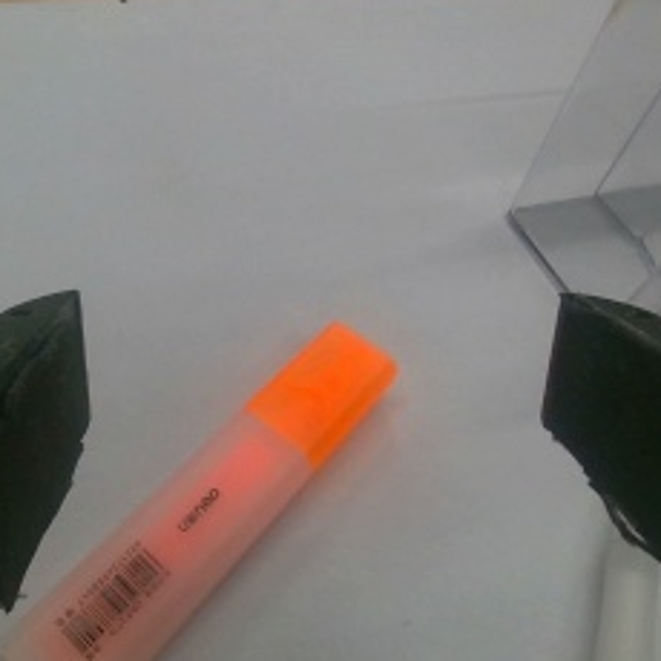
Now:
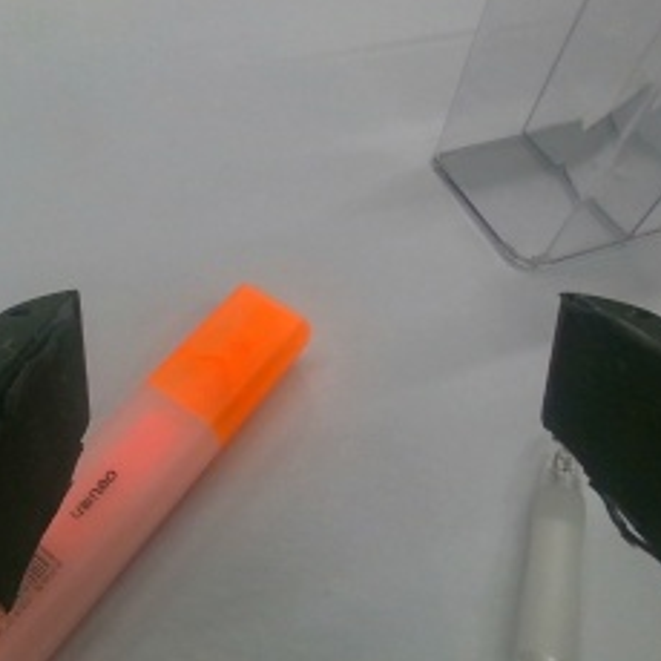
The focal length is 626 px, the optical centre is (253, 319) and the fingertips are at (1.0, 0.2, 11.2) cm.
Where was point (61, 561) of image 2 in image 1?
[169, 570]
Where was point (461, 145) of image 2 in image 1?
[535, 202]
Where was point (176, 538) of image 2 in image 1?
[266, 557]
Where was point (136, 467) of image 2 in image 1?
[237, 486]
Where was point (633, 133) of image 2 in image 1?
out of view
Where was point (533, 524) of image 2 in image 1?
[606, 573]
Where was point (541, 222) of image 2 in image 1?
[615, 284]
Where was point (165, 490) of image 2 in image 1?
[261, 510]
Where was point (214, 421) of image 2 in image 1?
[309, 448]
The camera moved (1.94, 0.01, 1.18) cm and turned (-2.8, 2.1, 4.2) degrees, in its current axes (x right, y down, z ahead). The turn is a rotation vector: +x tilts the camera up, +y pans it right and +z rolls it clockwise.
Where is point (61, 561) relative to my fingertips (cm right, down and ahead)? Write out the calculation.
In image 1: (169, 570)
Lens distortion: small
Corrected for the turn = (169, 570) rotated by (2.8, -2.1, -4.2) degrees = (165, 543)
Disparity in x = 165 - 61 = 104 px
Pixels from centre = 165 - 253 = -88 px
Depth = (focal length × move right - pixels from centre × move ahead) / disparity = (626 × 1.94 - (-88) × 1.18) / 104 = (1214.44 - (-103.84)) / 104 = 1318.28 / 104 = 12.7 cm
Right of the camera = (x - centre x) × depth / focal length = (61 - 253) × 12.7 / 626 = -3.9 cm
Down from the camera = (y - centre y) × depth / focal length = (561 - 319) × 12.7 / 626 = 4.9 cm
From the fingertips = (right, down, depth) - fingertips = (-3.9, 4.9, 12.7) - (1.0, 0.2, 11.2) = (-4.9, 4.7, 1.5) cm
Is that point where the fingertips would close? no
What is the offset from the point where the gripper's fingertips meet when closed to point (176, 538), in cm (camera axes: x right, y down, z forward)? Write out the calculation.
In image 1: (266, 557)
Lens distortion: small
Corrected for the turn = (266, 557) rotated by (2.8, -2.1, -4.2) degrees = (259, 522)
Disparity in x = 259 - 176 = 83 px
Pixels from centre = 259 - 253 = 6 px
Depth = (focal length × move right - pixels from centre × move ahead) / disparity = (626 × 1.94 - 6 × 1.18) / 83 = (1214.44 - 7.08) / 83 = 1207.36 / 83 = 14.5 cm
Right of the camera = (x - centre x) × depth / focal length = (176 - 253) × 14.5 / 626 = -1.8 cm
Down from the camera = (y - centre y) × depth / focal length = (538 - 319) × 14.5 / 626 = 5.1 cm
From the fingertips = (right, down, depth) - fingertips = (-1.8, 5.1, 14.5) - (1.0, 0.2, 11.2) = (-2.8, 4.9, 3.3) cm
Is that point where the fingertips would close? no
